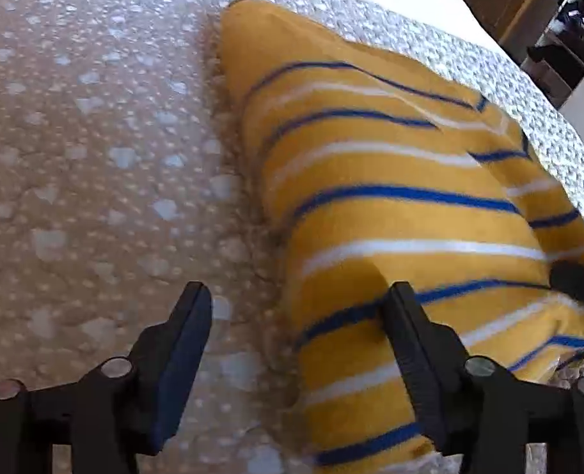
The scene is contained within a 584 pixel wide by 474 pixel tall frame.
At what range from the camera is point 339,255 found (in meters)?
0.134

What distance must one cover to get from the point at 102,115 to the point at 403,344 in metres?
0.192

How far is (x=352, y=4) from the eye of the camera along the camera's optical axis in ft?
1.392

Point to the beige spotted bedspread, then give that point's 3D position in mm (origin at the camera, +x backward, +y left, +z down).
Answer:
[14, 173], at (-154, 134, -26)

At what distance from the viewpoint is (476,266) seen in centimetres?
14.6

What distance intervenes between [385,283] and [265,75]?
0.132 metres

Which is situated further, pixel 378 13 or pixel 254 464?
pixel 378 13

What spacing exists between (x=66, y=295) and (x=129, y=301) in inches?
1.03

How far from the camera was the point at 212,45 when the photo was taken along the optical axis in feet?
0.899

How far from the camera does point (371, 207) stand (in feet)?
0.461

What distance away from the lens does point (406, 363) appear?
0.100 m

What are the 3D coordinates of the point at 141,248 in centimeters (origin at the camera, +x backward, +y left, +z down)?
(-16.1, 6.5, 0.6)

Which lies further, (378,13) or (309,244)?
(378,13)

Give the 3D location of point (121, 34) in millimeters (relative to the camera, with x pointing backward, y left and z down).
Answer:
(-246, 129, -148)

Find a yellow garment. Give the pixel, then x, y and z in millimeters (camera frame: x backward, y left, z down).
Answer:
(398, 198), at (-145, -40, -14)

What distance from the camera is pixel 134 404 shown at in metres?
0.072

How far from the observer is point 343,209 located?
0.140 meters

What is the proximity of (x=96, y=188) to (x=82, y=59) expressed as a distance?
0.374ft
